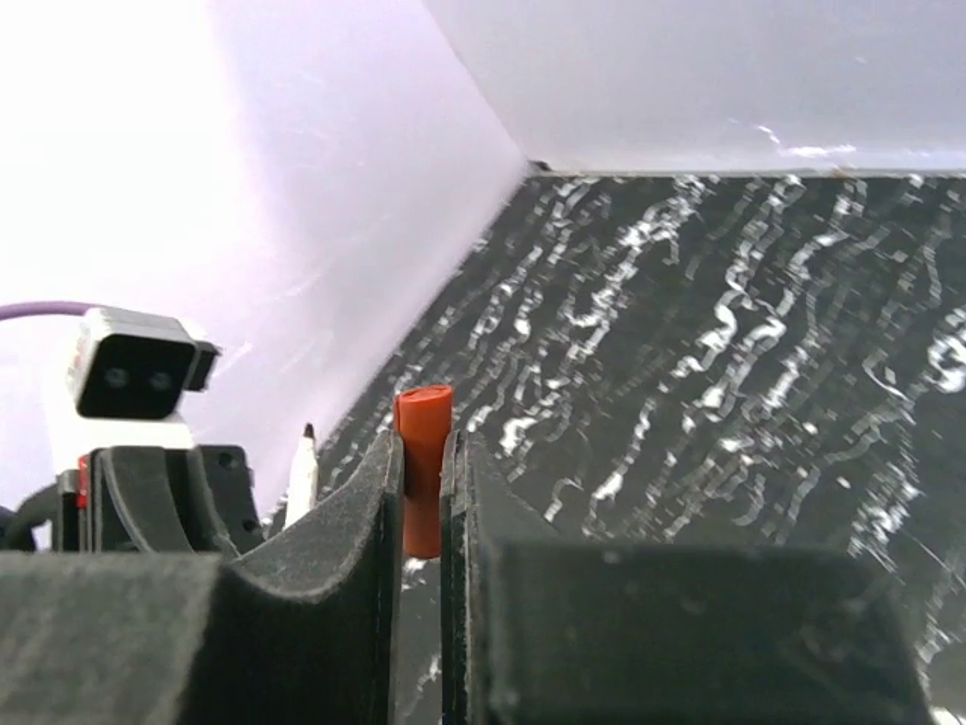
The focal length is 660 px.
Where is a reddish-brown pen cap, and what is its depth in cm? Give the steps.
Location: (424, 404)
Edges: (423, 387), (423, 558)
Apparent span = 558 - 387 = 171 px
Physical span ≈ 3.7 cm
Distance from the camera = focal length · physical span / apparent span = 660 · 3.7 / 171 = 14.3 cm
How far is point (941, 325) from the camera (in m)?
0.459
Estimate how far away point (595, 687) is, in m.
0.030
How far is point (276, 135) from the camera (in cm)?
72.0
